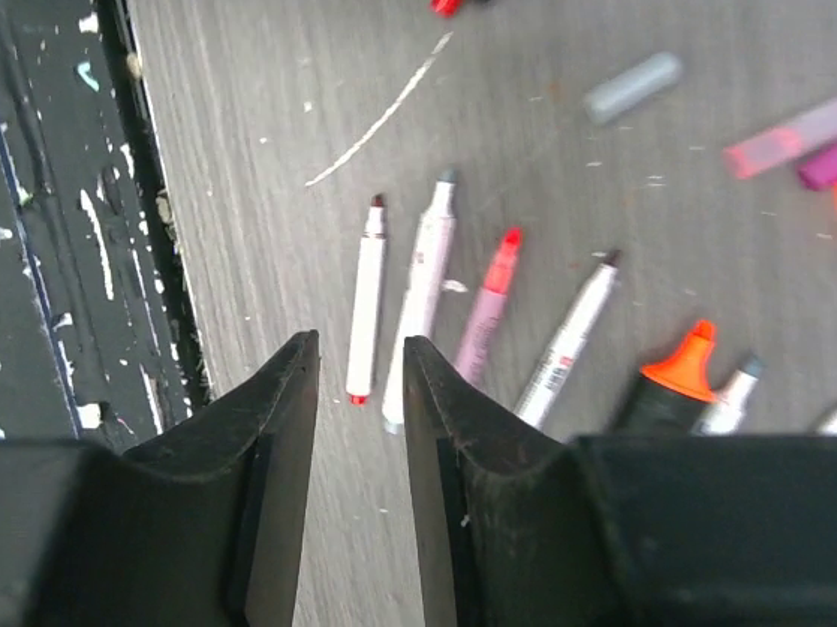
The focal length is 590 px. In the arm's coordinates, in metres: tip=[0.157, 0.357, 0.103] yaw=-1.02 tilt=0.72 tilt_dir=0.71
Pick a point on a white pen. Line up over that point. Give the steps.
White pen: at (364, 329)
Spot straight below the gripper: (394, 281)
Offset right in the picture ≈ -0.013 m
Offset up in the picture ≈ -0.020 m
Picture right, in the arm's axes = (cos(yaw), sin(yaw)) = (cos(-1.02), sin(-1.02)) = (0.523, -0.852)
Picture up, in the arm's axes = (-sin(yaw), cos(yaw)) = (0.852, 0.523)
Move = offset right × picture right + offset up × picture up = -0.013 × (0.523, -0.852) + (-0.020) × (0.852, 0.523) = (-0.024, 0.001) m
Target = tip + move = (0.157, 0.357) + (-0.024, 0.001) = (0.133, 0.358) m
Distance to move = √((-0.024)² + 0.001²) = 0.024 m
Lined up to begin with (within 0.02 m)? 0.024 ≥ 0.02, so no
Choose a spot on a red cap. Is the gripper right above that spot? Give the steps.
Red cap: at (500, 273)
Spot straight below the gripper: (394, 281)
Offset right in the picture ≈ 0.041 m
Offset up in the picture ≈ 0.006 m
Picture right, in the arm's axes = (cos(yaw), sin(yaw)) = (cos(-1.02), sin(-1.02)) = (0.523, -0.852)
Picture up, in the arm's axes = (-sin(yaw), cos(yaw)) = (0.852, 0.523)
Move = offset right × picture right + offset up × picture up = 0.041 × (0.523, -0.852) + 0.006 × (0.852, 0.523) = (0.027, -0.032) m
Target = tip + move = (0.157, 0.357) + (0.027, -0.032) = (0.184, 0.325) m
Distance to move = √(0.027² + (-0.032)²) = 0.042 m
Lined up (within 0.02 m)? 0.042 ≥ 0.02, so no
